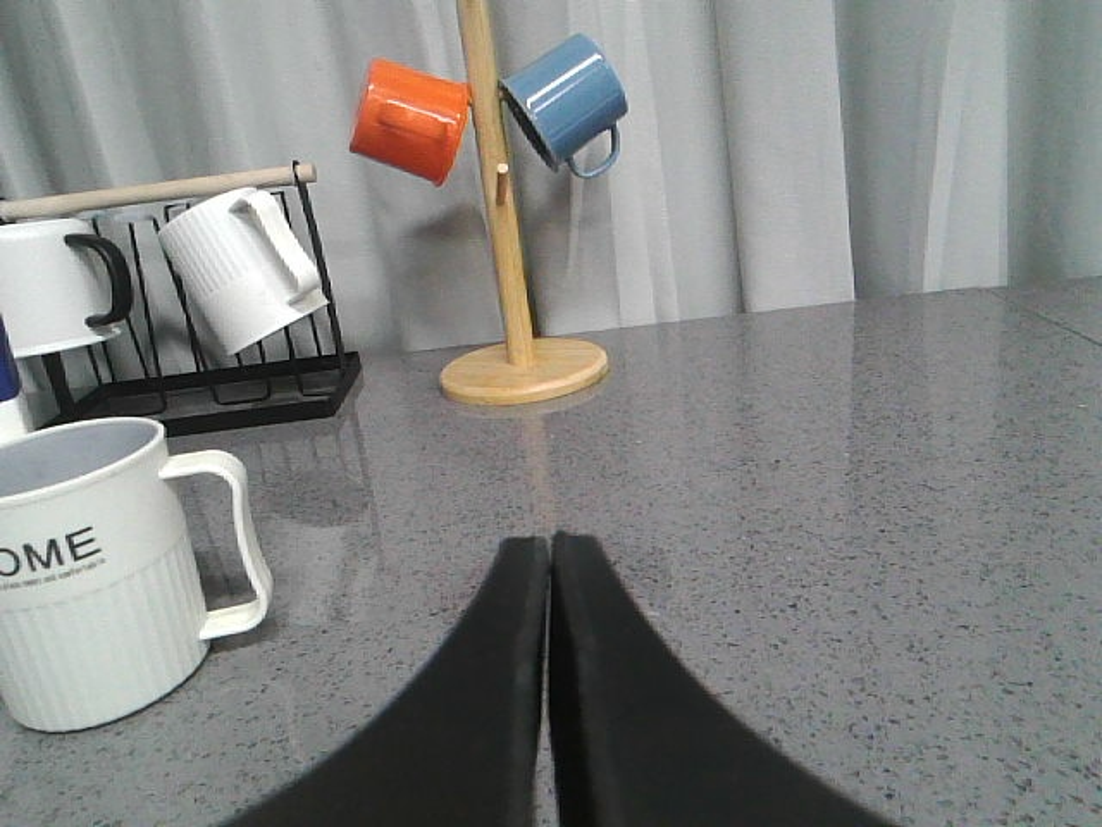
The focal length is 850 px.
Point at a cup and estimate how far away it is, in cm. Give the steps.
Position in the image: (109, 624)
Opposite edges: (136, 419), (136, 710)
Size in pixels = 710 - 419 = 291 px
Actual size: about 11.4 cm
Distance = focal length * actual size / size in pixels = 850 * 11.4 / 291 = 33.3 cm
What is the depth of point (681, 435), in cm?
51.5
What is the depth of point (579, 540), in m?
0.109
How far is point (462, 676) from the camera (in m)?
0.078
